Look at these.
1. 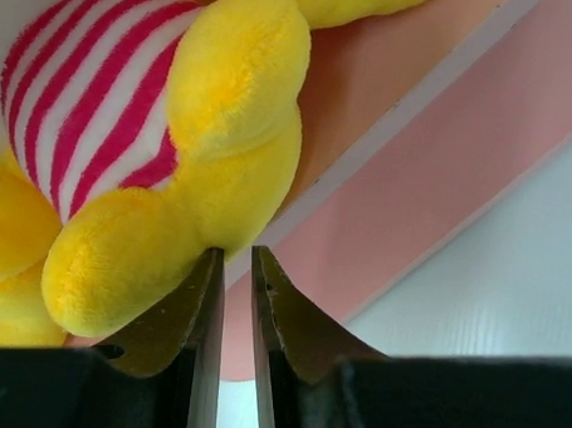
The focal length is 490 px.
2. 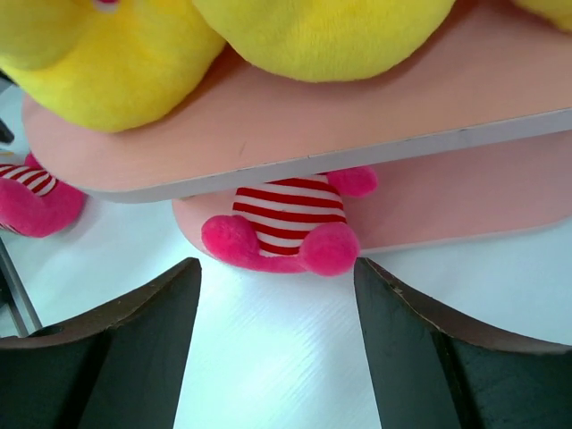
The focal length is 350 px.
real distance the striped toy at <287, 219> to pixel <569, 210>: 8.8 inches
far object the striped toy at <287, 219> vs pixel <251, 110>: the striped toy at <287, 219>
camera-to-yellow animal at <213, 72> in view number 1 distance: 4.0 inches
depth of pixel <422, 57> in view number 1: 6.0 inches
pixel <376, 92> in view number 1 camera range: 6.2 inches
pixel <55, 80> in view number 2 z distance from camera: 5.3 inches
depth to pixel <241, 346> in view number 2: 12.5 inches
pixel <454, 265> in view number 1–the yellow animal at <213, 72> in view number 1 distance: 10.3 inches
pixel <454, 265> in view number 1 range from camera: 12.7 inches
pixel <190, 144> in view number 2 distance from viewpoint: 6.4 inches
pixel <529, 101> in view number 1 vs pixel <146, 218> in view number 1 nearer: pixel <146, 218> in view number 1
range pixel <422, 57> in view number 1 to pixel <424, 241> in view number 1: 7.1 inches
